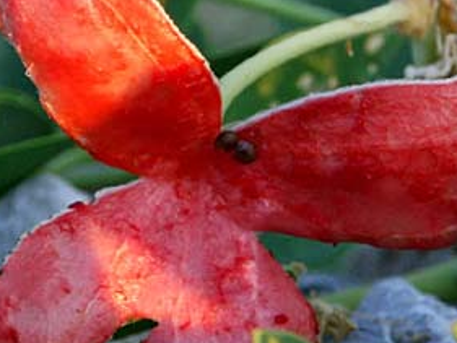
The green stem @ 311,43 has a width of 0.3 cm.
